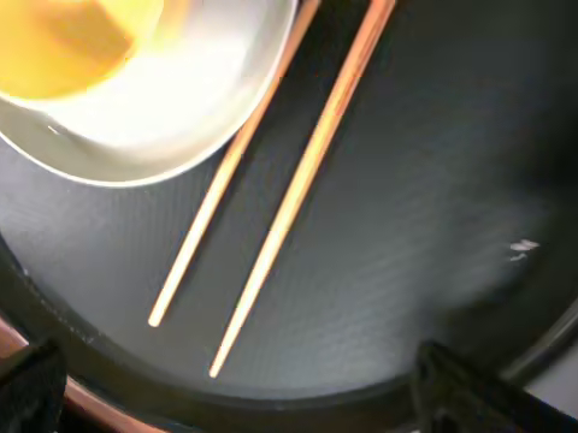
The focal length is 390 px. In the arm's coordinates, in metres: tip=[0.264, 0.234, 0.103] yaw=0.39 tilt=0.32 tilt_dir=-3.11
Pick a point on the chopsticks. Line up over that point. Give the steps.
Chopsticks: pixel (295, 197)
Where the gripper would land: (304, 220)
Gap right in the image: about -0.005 m
Gap up in the image: about 0.012 m
Image right, in the arm's axes = (cos(yaw), sin(yaw)) = (cos(0.39), sin(0.39)) = (0.925, 0.380)
Image up, in the arm's axes = (-sin(yaw), cos(yaw)) = (-0.380, 0.925)
Move = gap right * image right + gap up * image up = -0.005 * (0.925, 0.380) + 0.012 * (-0.380, 0.925) = (-0.009, 0.009) m
Goal = tip + move = (0.264, 0.234) + (-0.009, 0.009) = (0.255, 0.243) m
Distance to move = sqrt((-0.009)^2 + 0.009^2) = 0.013 m
Lined up to begin with (within 0.02 m)? 0.013 < 0.02, so yes
